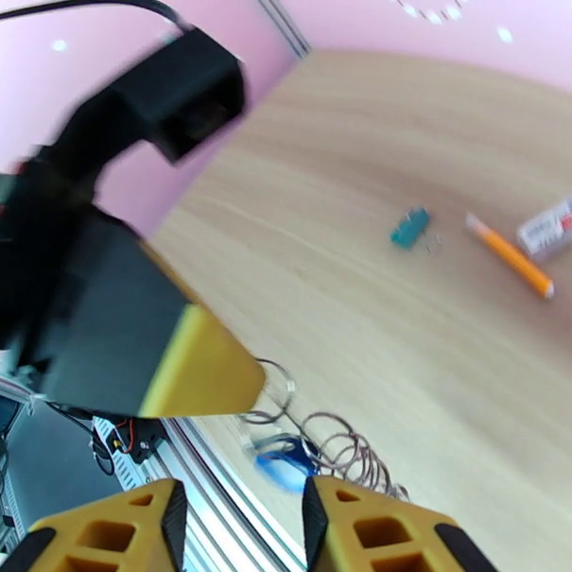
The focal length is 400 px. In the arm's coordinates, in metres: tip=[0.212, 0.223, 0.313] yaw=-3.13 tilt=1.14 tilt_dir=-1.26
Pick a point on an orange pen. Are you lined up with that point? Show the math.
Orange pen: at (510, 255)
Where the gripper would land if lowered vertically: (419, 500)
Offset right in the image ≈ 0.149 m
Offset up in the image ≈ 0.211 m
Image right, in the arm's axes = (cos(yaw), sin(yaw)) = (cos(-3.13), sin(-3.13)) = (-1.000, -0.012)
Image up, in the arm's axes = (-sin(yaw), cos(yaw)) = (0.012, -1.000)
Move = offset right × image right + offset up × image up = 0.149 × (-1.000, -0.012) + 0.211 × (0.012, -1.000) = (-0.146, -0.213) m
Target = tip + move = (0.212, 0.223) + (-0.146, -0.213) = (0.066, 0.010) m
Distance to move = √((-0.146)² + (-0.213)²) = 0.258 m
Lined up (within 0.02 m)? 0.258 ≥ 0.02, so no
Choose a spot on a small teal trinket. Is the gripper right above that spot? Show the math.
Small teal trinket: at (408, 227)
Where the gripper would land if lowered vertically: (419, 500)
Offset right in the image ≈ 0.049 m (measured in the arm's xy plane; from this camera angle, the point appears left of the landing spot)
Offset up in the image ≈ 0.291 m
Image right, in the arm's axes = (cos(yaw), sin(yaw)) = (cos(-3.13), sin(-3.13)) = (-1.000, -0.012)
Image up, in the arm's axes = (-sin(yaw), cos(yaw)) = (0.012, -1.000)
Move = offset right × image right + offset up × image up = 0.049 × (-1.000, -0.012) + 0.291 × (0.012, -1.000) = (-0.046, -0.292) m
Target = tip + move = (0.212, 0.223) + (-0.046, -0.292) = (0.166, -0.069) m
Distance to move = √((-0.046)² + (-0.292)²) = 0.296 m
Lined up (within 0.02 m)? 0.296 ≥ 0.02, so no
